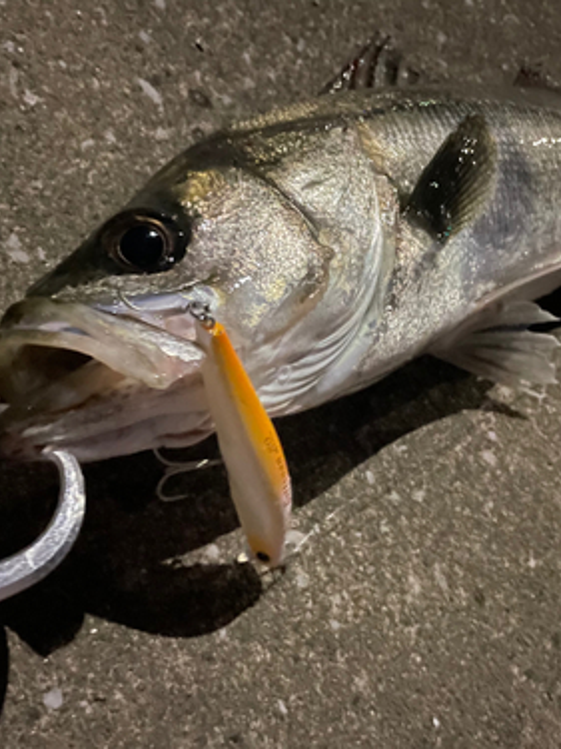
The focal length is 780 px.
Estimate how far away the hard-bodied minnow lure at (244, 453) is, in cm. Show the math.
Endpoints: (206, 310), (273, 567)
True span: about 8.2 cm
Span in pixels = sqrt((273 - 206)^2 + (567 - 310)^2) = 266 px
Depth = focal length * true span / span in pixels = 780 * 8.2 / 266 = 24.0 cm
